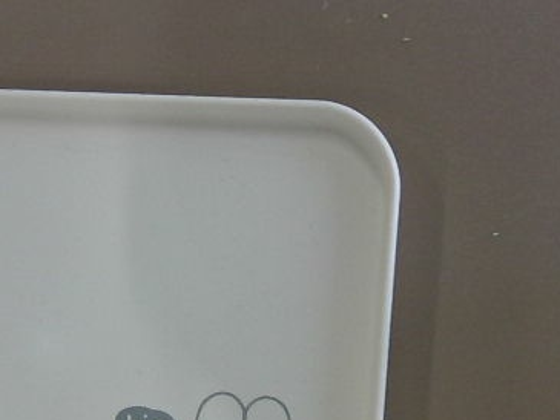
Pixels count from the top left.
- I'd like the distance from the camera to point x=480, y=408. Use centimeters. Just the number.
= 27.1
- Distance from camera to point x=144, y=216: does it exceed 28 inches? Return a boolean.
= false
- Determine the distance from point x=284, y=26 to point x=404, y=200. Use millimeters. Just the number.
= 88
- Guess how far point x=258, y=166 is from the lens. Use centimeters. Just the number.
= 29.9
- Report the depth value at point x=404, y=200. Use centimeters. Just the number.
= 28.4
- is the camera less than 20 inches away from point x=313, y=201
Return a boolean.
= true
